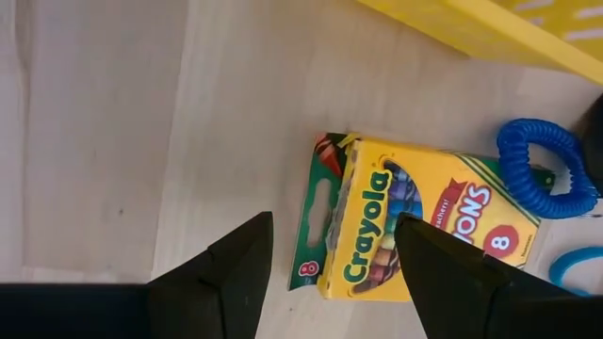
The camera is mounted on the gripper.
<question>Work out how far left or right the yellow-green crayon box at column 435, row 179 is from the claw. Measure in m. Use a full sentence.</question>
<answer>Seen from the wrist camera, the yellow-green crayon box at column 435, row 179 is offset from the fingertips by 0.045 meters to the right.</answer>
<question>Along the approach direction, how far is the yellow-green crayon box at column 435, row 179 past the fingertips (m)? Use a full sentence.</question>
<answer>The approach-axis offset between the TCP and the yellow-green crayon box at column 435, row 179 is 0.022 meters.</answer>
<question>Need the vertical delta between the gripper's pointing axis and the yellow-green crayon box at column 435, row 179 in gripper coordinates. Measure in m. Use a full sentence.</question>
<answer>On the wrist cam picture, the yellow-green crayon box at column 435, row 179 is away from where the fingers aim, vertically, by 0.009 meters up.</answer>
